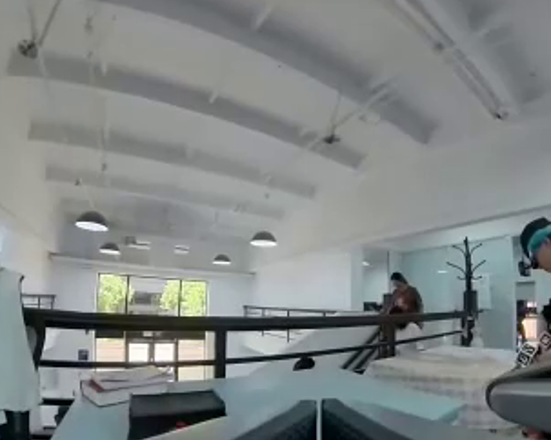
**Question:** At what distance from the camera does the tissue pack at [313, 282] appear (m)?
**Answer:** This photo doesn't show any tissue pack.

**Question:** table visible?
**Answer:** yep

